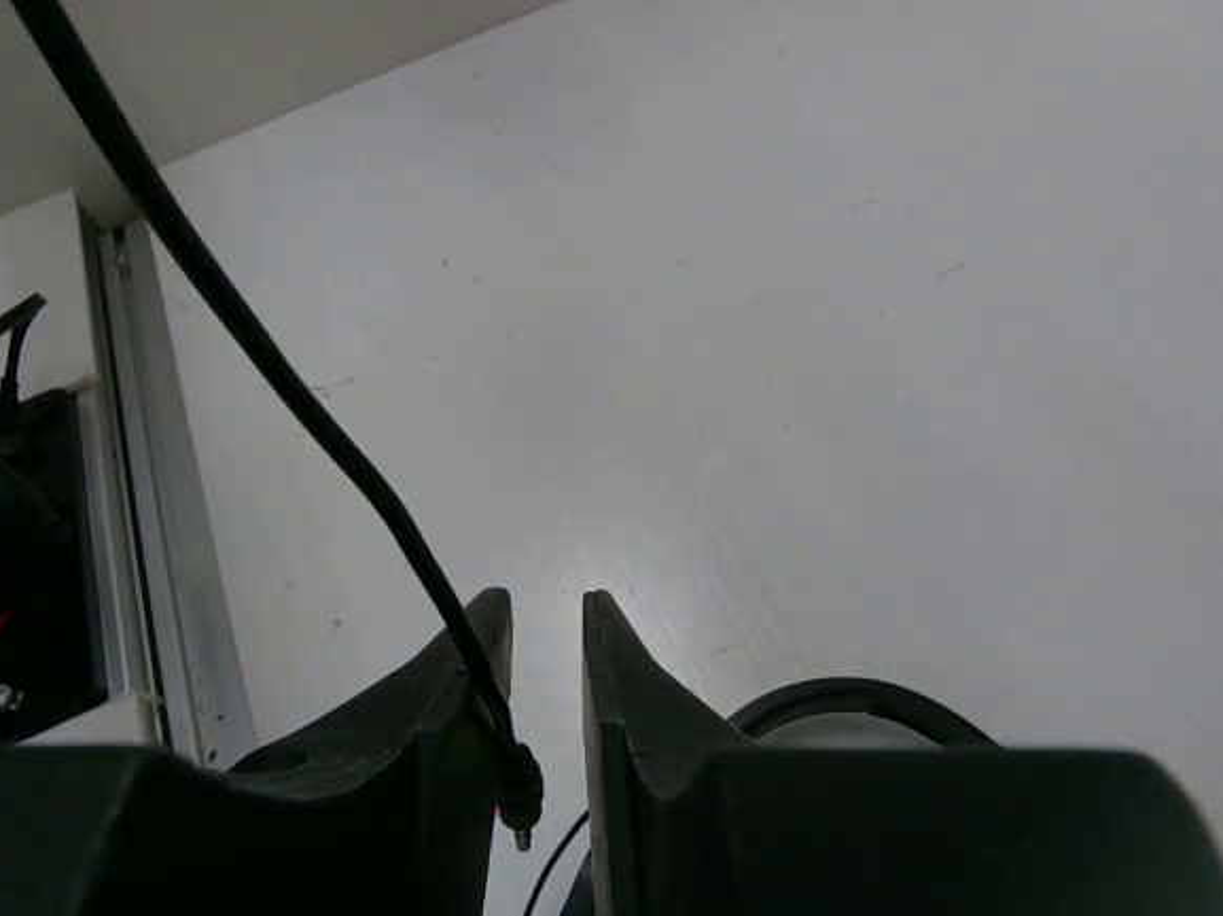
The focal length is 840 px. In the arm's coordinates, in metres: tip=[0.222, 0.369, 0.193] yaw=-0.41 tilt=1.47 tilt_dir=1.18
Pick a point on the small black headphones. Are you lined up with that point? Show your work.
Small black headphones: at (855, 696)
Going straight down, the gripper lands at: (647, 835)
Error right in the picture ≈ 0.075 m
Error up in the picture ≈ 0.037 m
Picture right, in the arm's axes = (cos(yaw), sin(yaw)) = (cos(-0.41), sin(-0.41)) = (0.917, -0.399)
Picture up, in the arm's axes = (-sin(yaw), cos(yaw)) = (0.399, 0.917)
Move = error right × picture right + error up × picture up = 0.075 × (0.917, -0.399) + 0.037 × (0.399, 0.917) = (0.084, 0.004) m
Goal = tip + move = (0.222, 0.369) + (0.084, 0.004) = (0.306, 0.373) m
Distance to move = √(0.084² + 0.004²) = 0.084 m
Lined up (within 0.02 m)? 0.084 ≥ 0.02, so no
